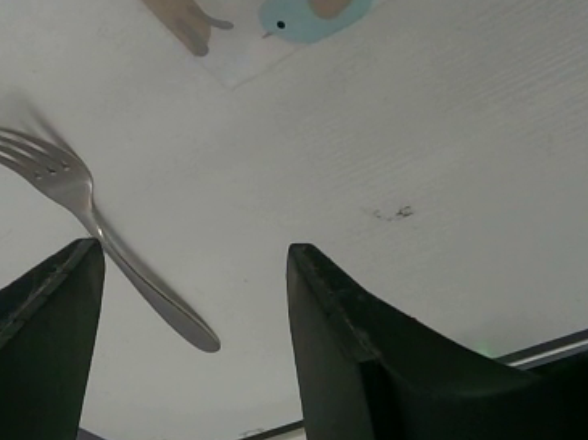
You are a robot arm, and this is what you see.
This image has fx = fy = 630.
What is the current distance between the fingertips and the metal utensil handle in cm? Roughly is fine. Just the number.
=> 17
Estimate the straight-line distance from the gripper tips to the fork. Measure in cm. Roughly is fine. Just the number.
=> 13
